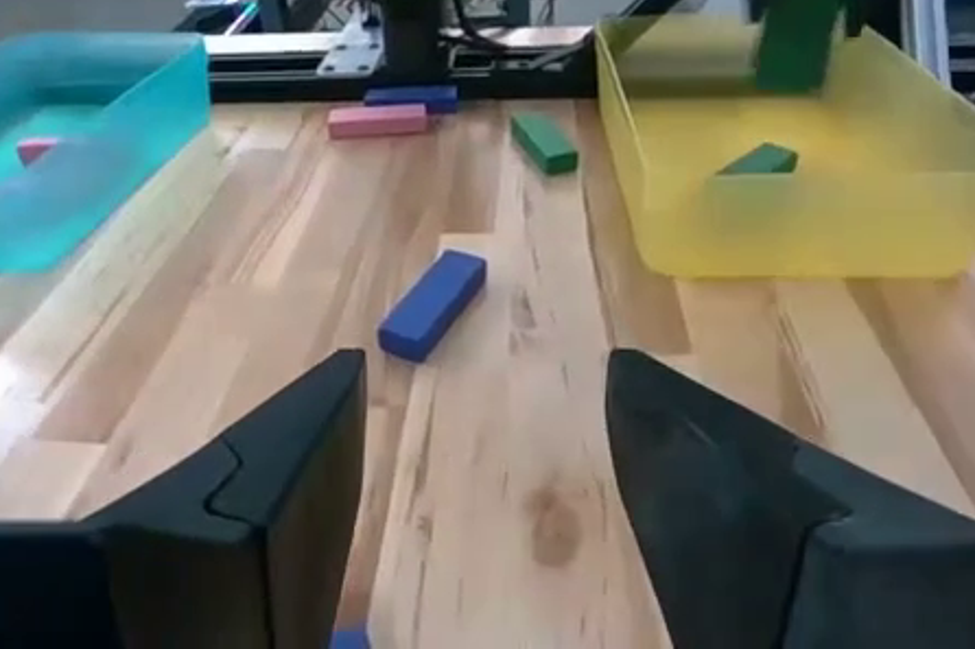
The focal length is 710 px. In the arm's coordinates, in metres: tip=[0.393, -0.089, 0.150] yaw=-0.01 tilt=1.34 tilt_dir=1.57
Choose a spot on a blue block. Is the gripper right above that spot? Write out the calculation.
Blue block: pixel (420, 317)
Where the gripper would land: below the picture
Offset right in the picture ≈ -0.022 m
Offset up in the picture ≈ 0.196 m
Picture right, in the arm's axes = (cos(yaw), sin(yaw)) = (cos(-0.01), sin(-0.01)) = (1.000, -0.010)
Picture up, in the arm's axes = (-sin(yaw), cos(yaw)) = (0.010, 1.000)
Move = offset right · picture right + offset up · picture up = -0.022 · (1.000, -0.010) + 0.196 · (0.010, 1.000) = (-0.020, 0.196) m
Target = tip + move = (0.393, -0.089) + (-0.020, 0.196) = (0.373, 0.107) m
Length of the move = √((-0.020)² + 0.196²) = 0.197 m
Lined up (within 0.02 m)? 0.197 ≥ 0.02, so no
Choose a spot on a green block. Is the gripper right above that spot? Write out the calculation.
Green block: pixel (547, 147)
Where the gripper would land: below the picture
Offset right in the picture ≈ 0.064 m
Offset up in the picture ≈ 0.373 m
Picture right, in the arm's axes = (cos(yaw), sin(yaw)) = (cos(-0.01), sin(-0.01)) = (1.000, -0.010)
Picture up, in the arm's axes = (-sin(yaw), cos(yaw)) = (0.010, 1.000)
Move = offset right · picture right + offset up · picture up = 0.064 · (1.000, -0.010) + 0.373 · (0.010, 1.000) = (0.068, 0.372) m
Target = tip + move = (0.393, -0.089) + (0.068, 0.372) = (0.461, 0.283) m
Length of the move = √(0.068² + 0.372²) = 0.378 m
Lined up (within 0.02 m)? 0.378 ≥ 0.02, so no
